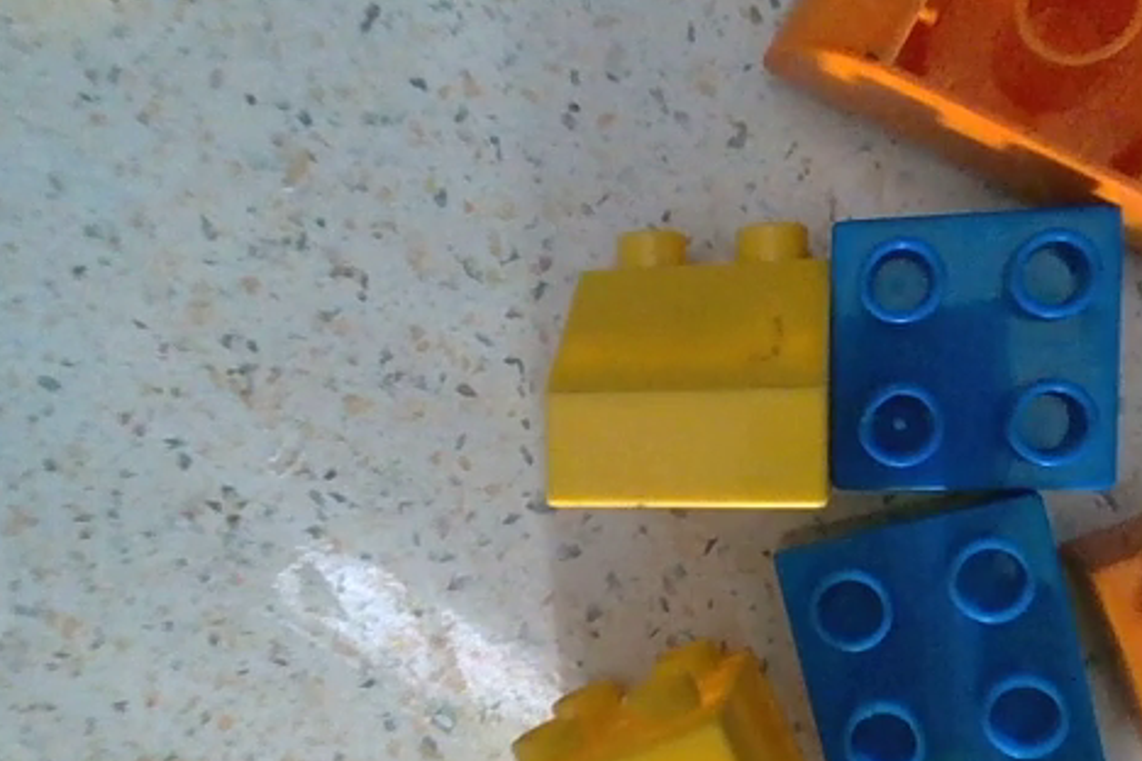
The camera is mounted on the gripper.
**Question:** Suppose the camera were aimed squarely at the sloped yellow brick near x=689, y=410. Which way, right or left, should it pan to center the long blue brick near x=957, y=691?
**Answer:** Right

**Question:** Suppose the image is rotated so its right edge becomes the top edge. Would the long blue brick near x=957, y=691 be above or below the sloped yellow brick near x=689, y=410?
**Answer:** Above

